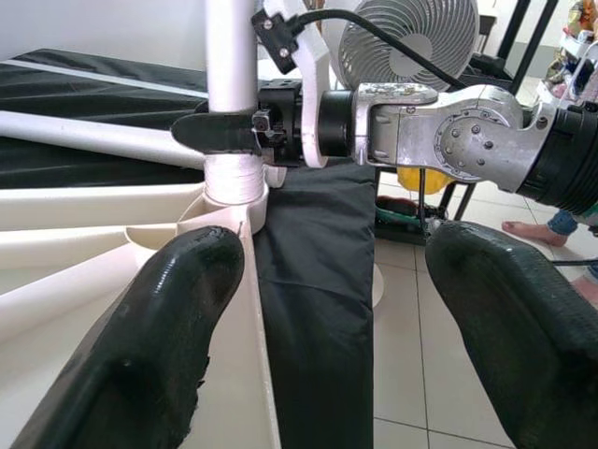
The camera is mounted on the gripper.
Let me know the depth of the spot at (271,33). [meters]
Depth: 0.249m.

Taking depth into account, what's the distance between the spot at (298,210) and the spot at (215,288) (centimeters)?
I'd say 32.4cm.

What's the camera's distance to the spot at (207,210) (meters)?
Roughly 0.324m from the viewpoint.

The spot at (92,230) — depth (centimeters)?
Close to 28.2cm.

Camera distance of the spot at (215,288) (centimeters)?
About 8.4cm.

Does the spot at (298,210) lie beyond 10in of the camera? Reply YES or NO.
YES

